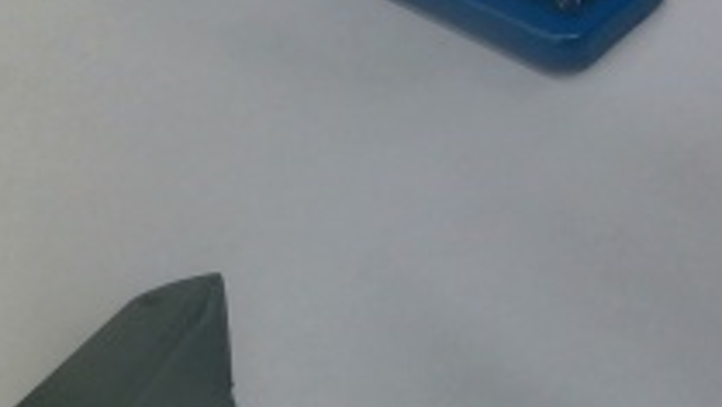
Which sits closer to the camera, the spot at (153, 312) or the spot at (285, 294), in this frame?
1: the spot at (153, 312)
2: the spot at (285, 294)
Answer: 1
Need depth of the spot at (129, 388) from the camera.
1: 1.3 in
2: 2.9 in
Answer: 2
In terms of distance from the camera, does the spot at (222, 367) exceed the spot at (395, 388)?
1: Yes
2: No
Answer: 2
